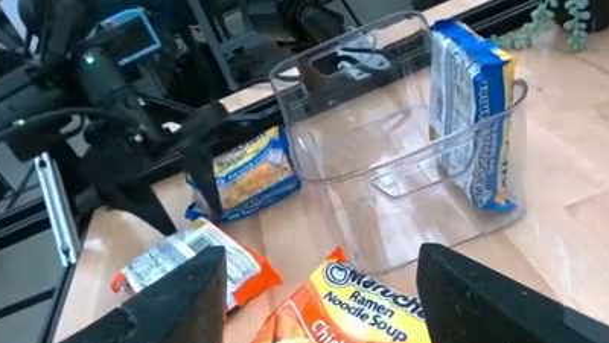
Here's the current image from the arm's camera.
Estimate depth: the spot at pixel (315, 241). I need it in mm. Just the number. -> 446
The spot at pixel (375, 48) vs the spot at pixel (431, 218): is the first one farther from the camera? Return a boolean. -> true
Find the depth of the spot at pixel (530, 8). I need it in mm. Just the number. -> 613
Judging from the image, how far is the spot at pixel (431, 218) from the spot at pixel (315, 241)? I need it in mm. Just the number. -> 116
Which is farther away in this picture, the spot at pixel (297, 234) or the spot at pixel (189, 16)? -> spot at pixel (189, 16)
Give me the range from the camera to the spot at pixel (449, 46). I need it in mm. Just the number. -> 386
